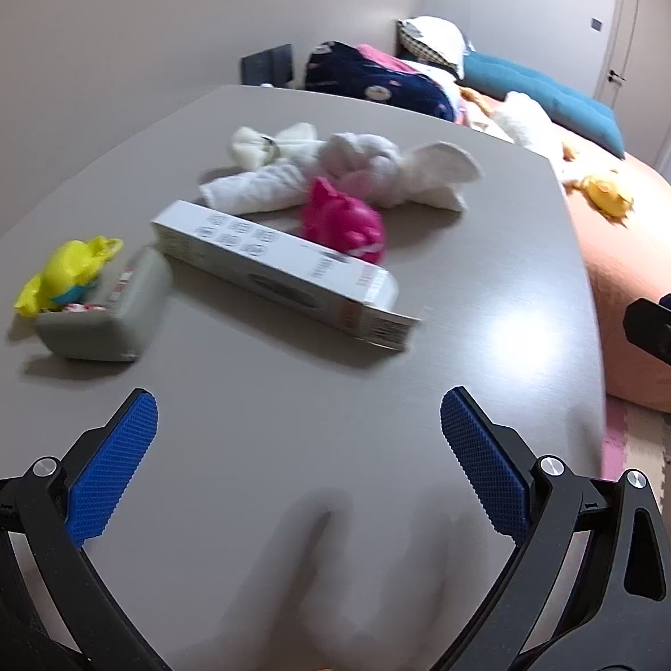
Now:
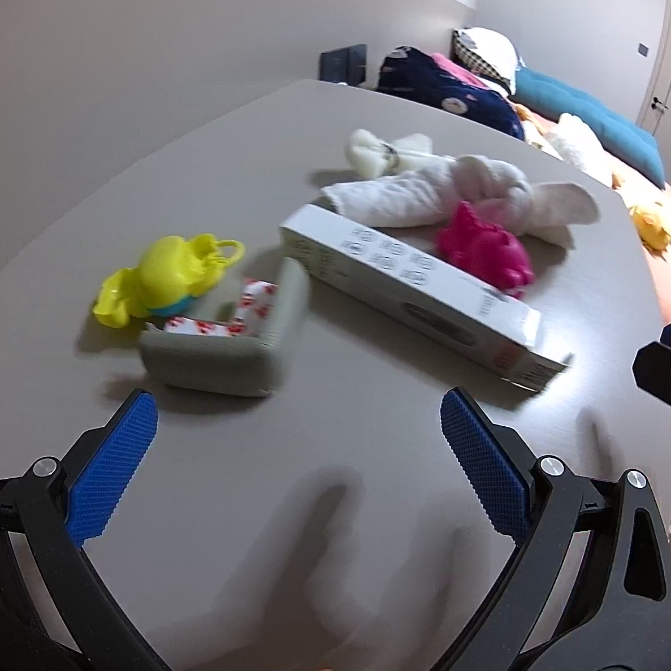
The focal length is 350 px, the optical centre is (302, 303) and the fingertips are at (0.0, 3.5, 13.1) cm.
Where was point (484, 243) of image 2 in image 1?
[330, 212]
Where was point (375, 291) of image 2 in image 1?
[227, 267]
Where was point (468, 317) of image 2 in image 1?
[301, 280]
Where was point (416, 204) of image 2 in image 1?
[282, 187]
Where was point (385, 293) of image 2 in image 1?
[234, 268]
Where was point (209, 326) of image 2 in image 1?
[87, 307]
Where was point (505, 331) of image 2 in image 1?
[340, 289]
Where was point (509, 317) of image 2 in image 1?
[347, 276]
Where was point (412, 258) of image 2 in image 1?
[256, 233]
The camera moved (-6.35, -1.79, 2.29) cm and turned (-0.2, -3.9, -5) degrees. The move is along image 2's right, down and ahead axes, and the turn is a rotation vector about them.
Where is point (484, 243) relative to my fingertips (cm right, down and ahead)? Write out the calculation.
Same point in image 1: (330, 212)
Lens distortion: too large to triangulate
Depth by eye ≈ 16.1 cm
Right of the camera ≈ 9.4 cm
Down from the camera ≈ -3.1 cm
Offset = (right, down, depth) − fingertips = (9.4, -3.1, 16.1) − (0.0, 3.5, 13.1) = (9.4, -6.6, 3.0) cm
If I closed now, would that point be between the fingertips? no
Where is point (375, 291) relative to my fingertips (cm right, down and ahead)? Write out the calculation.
Same point in image 1: (227, 267)
Lens distortion: small
Without the rotation = (227, 267) rotated by (0.2, 3.9, 5) degrees = (255, 261)
Shift in x = 255 − 375 = -120 px
Pixels from centre = 255 − 302 = -47 px
Depth = (focal length × move right − pixels from centre × move ahead) ÷ shift = (350 × (-6.35) − (-47) × 2.29) ÷ (-120) = (-2222.5 − (-107.63)) ÷ (-120) = -2114.87 ÷ (-120) = 17.6 cm
Right of the camera = (x − centre x) × depth ÷ focal length = (375 − 302) × 17.6 ÷ 350 = 3.7 cm
Down from the camera = (y − centre y) × depth ÷ focal length = (291 − 303) × 17.6 ÷ 350 = -0.6 cm
Offset = (right, down, depth) − fingertips = (3.7, -0.6, 17.6) − (0.0, 3.5, 13.1) = (3.7, -4.1, 4.5) cm
If I closed now, would that point be between the fingertips? no
